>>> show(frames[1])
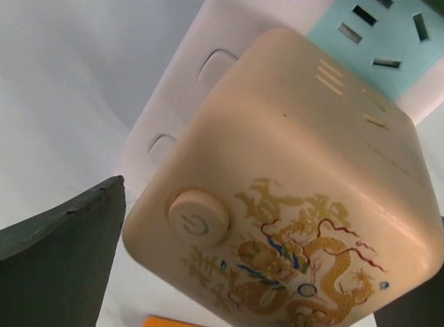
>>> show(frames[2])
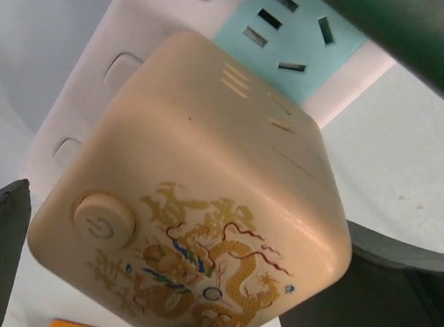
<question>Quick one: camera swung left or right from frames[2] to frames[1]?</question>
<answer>Left.</answer>
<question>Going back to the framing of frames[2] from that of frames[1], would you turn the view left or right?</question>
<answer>Right.</answer>
